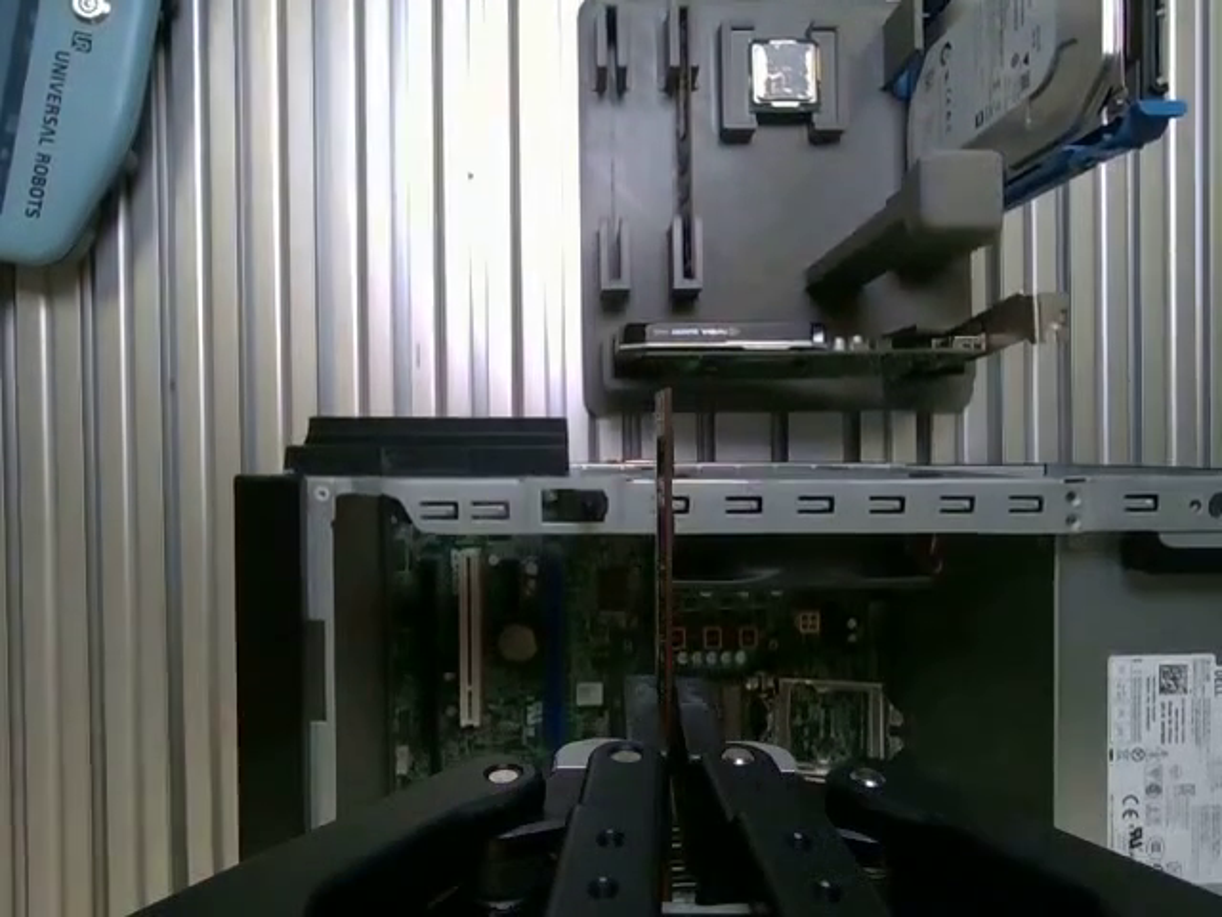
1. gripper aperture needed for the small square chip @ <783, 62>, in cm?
3.5 cm
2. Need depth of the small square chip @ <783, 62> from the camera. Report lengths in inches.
14.9 in
